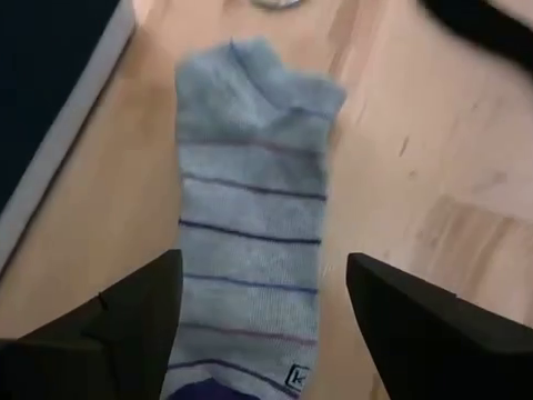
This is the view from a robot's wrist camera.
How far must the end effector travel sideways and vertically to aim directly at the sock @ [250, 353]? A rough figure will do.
0 cm to the left, then 8 cm down
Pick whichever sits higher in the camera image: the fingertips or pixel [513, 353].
The fingertips
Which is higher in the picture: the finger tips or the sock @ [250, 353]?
The finger tips
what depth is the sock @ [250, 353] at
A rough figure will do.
About 19 cm
